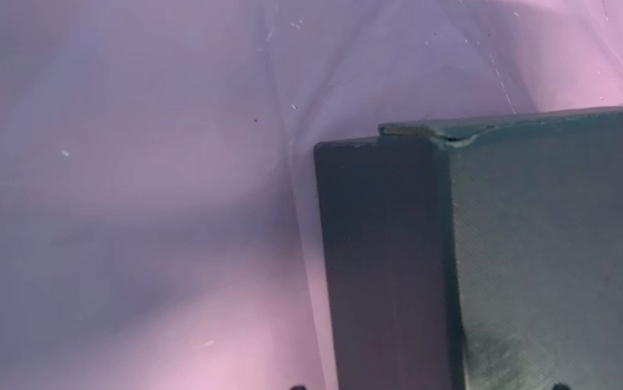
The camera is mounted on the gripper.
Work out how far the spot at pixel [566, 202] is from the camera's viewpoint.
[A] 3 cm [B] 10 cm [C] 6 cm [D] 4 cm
[B]
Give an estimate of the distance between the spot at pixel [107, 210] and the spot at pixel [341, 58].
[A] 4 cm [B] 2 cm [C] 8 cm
[C]
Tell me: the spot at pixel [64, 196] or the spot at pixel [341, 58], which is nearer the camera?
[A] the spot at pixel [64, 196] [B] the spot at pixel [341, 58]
[A]
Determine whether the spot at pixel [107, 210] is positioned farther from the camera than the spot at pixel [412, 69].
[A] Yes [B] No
[B]
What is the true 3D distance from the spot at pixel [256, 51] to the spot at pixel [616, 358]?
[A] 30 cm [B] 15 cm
[B]
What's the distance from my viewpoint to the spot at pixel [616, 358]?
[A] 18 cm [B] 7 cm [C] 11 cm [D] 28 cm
[C]
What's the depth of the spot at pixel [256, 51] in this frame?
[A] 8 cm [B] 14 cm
[B]
